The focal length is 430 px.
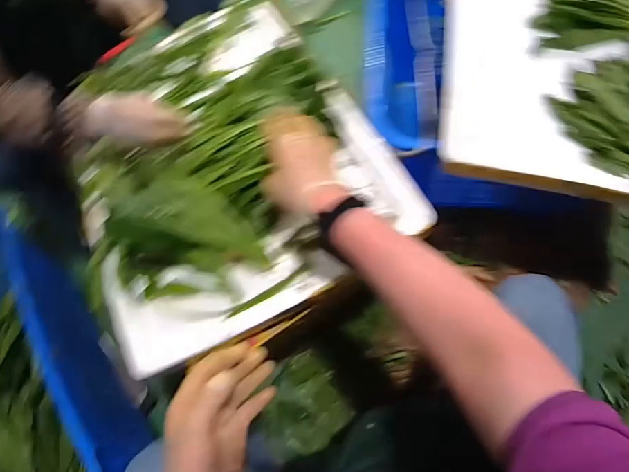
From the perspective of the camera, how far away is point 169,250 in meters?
0.56

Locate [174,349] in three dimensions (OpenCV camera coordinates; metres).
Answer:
(-0.181, 0.154, 0.528)

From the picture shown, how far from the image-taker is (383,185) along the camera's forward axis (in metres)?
0.58

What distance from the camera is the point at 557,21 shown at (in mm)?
637

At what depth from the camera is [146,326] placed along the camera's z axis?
548mm

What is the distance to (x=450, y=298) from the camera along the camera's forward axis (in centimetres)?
36.4

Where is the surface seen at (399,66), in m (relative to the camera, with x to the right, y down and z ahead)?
(0.155, -0.295, 0.702)

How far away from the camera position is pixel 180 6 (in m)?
1.17

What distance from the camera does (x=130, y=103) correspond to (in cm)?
54.9

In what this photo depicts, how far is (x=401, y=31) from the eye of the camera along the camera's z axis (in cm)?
74.2

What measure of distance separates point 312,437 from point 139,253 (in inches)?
19.35

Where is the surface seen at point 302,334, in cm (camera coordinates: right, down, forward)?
(-2.5, 21.4, 90.6)

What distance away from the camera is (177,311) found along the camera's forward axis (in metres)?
0.57
